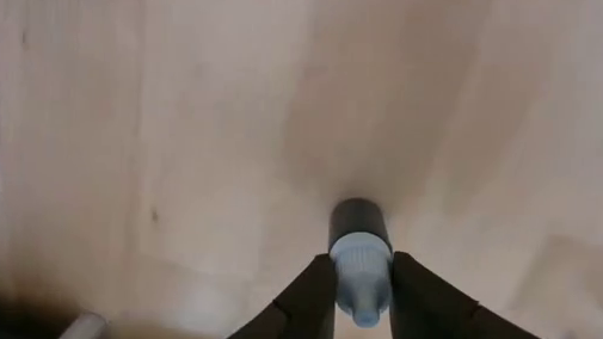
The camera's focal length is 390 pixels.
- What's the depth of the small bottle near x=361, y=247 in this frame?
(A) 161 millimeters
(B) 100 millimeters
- B
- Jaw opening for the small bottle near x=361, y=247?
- 14 millimeters.
